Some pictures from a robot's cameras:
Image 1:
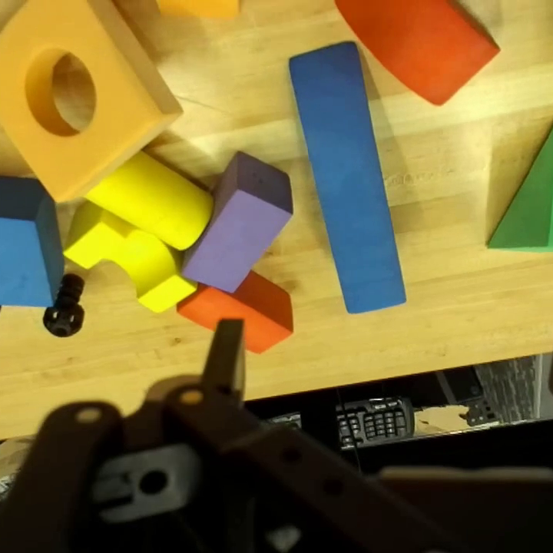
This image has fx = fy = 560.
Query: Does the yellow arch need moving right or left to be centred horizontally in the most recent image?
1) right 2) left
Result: 1)
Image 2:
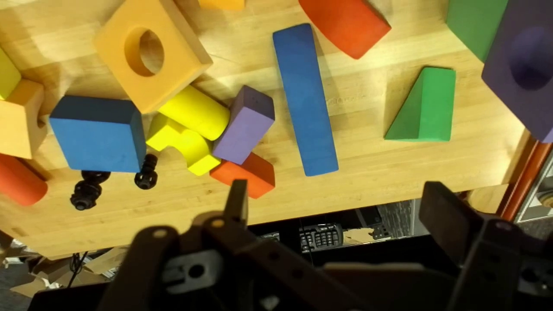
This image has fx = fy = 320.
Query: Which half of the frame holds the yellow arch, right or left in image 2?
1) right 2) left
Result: 2)
